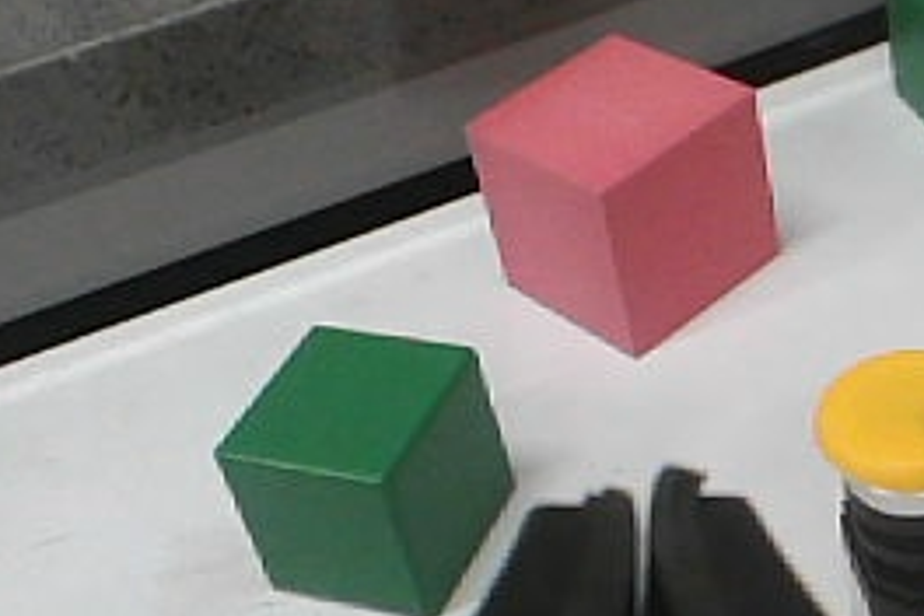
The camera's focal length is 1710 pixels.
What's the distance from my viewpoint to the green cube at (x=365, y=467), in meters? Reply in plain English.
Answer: The green cube at (x=365, y=467) lies at roughly 0.395 m from the camera.
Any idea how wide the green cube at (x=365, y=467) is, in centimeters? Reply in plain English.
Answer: Side to side, the width of the green cube at (x=365, y=467) is about 7.4 cm.
